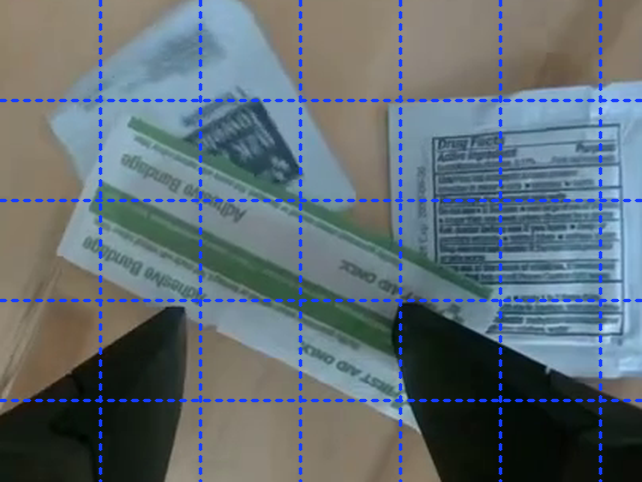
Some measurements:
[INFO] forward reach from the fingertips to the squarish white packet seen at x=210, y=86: 0.020 m
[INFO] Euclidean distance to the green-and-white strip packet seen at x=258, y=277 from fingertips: 0.014 m
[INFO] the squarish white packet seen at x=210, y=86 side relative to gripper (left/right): left
